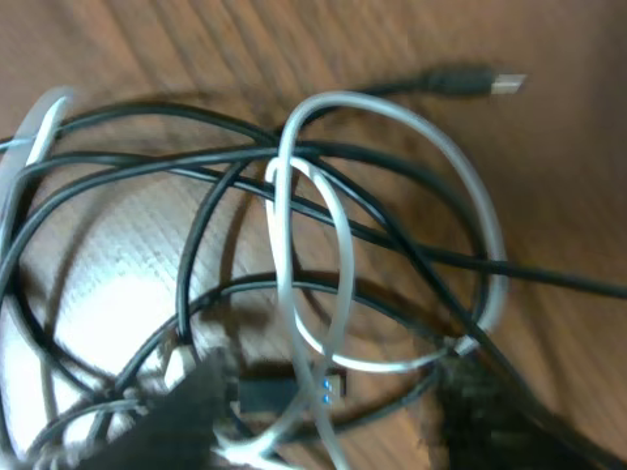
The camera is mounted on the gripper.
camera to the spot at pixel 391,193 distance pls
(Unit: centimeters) About 15.9 cm
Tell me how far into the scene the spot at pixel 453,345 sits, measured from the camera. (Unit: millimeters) About 163 mm
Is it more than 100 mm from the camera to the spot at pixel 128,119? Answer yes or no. Yes
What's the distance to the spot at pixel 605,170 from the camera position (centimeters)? About 15.3 cm
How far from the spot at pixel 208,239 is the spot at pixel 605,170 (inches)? About 5.9 in
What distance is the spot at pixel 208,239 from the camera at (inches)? About 6.5 in
